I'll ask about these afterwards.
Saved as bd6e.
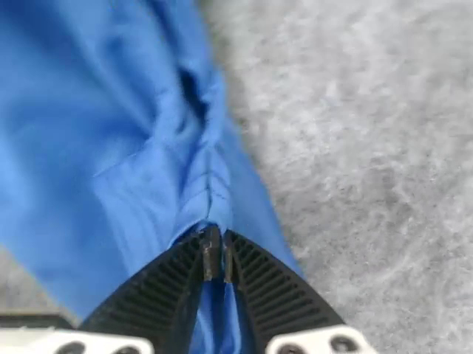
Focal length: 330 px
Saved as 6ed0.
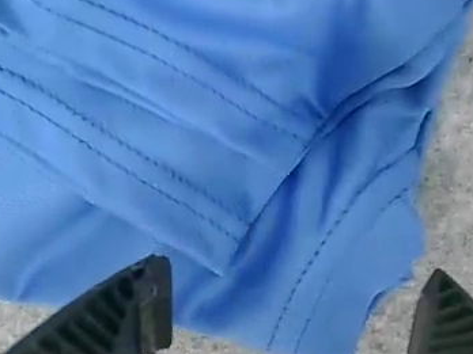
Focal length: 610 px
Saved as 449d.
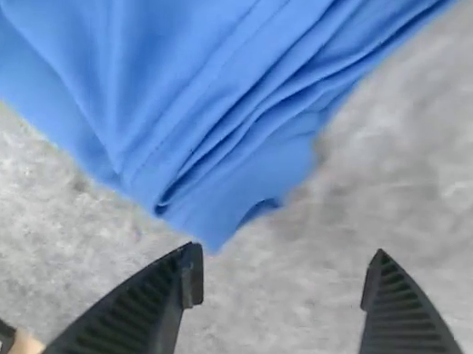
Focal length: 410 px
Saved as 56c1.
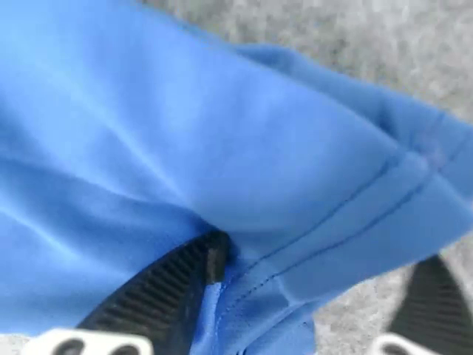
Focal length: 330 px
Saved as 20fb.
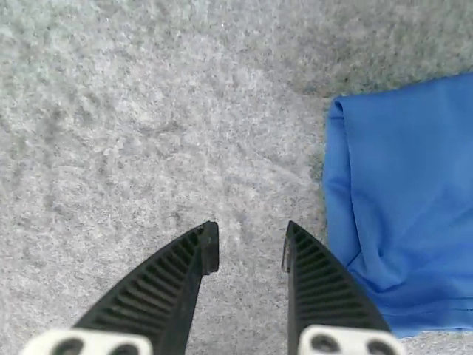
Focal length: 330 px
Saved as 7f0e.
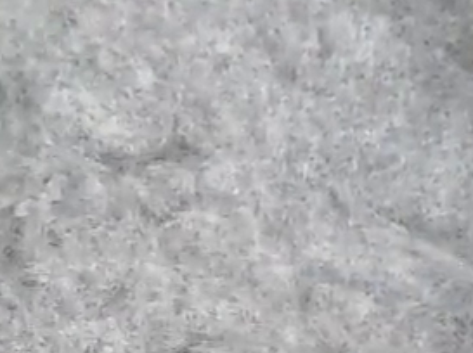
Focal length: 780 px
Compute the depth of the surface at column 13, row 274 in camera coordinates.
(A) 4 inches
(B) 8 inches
B
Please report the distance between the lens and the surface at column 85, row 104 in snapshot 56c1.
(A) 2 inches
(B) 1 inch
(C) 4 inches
C
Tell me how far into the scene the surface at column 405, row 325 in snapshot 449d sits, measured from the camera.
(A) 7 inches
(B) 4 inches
B
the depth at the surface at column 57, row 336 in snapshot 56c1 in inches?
3 inches
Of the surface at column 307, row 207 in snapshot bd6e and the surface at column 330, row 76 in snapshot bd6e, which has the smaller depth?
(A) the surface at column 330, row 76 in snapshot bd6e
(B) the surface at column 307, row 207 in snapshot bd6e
A
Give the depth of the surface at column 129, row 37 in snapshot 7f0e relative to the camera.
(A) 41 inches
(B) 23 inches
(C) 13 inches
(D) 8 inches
D
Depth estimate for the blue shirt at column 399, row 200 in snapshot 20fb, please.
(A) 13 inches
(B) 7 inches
B
